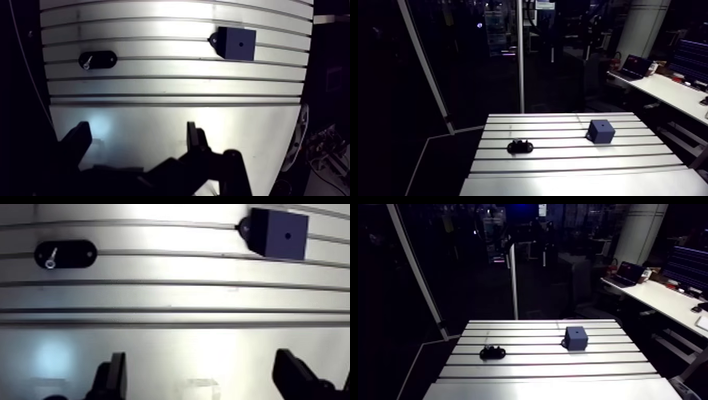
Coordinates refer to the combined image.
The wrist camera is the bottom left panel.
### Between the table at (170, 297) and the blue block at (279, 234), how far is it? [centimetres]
21.4 cm

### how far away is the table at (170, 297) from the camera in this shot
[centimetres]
53.1 cm

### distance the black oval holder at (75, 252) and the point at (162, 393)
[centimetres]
31.3 cm

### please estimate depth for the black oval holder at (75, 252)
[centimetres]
46.6 cm

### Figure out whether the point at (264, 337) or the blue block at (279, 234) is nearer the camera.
the blue block at (279, 234)

